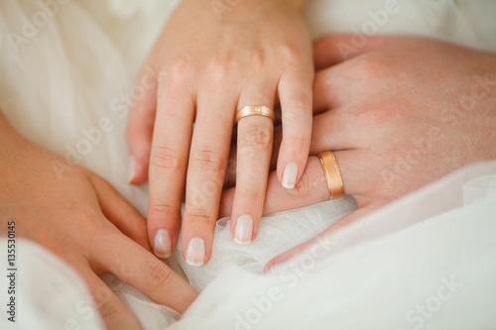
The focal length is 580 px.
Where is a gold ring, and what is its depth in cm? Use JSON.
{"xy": [332, 174], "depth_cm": 25.8}
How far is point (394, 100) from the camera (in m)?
0.270
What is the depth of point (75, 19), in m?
0.295
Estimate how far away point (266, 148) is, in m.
0.258
